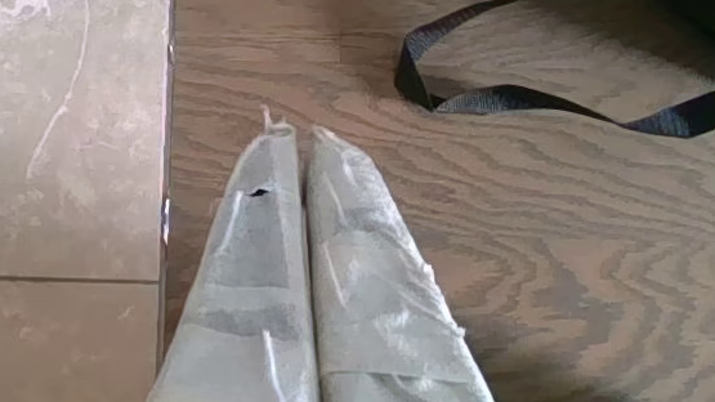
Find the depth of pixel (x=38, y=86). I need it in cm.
61.1 centimetres or so.

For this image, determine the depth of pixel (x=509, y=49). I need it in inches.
Approximately 26.4 inches.

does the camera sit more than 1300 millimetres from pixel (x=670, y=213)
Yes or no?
no

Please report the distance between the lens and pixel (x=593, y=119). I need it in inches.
Maybe 26.6 inches.

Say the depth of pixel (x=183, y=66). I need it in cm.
Approximately 63.3 centimetres.

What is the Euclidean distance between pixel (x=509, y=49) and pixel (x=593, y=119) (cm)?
They're about 8.3 centimetres apart.

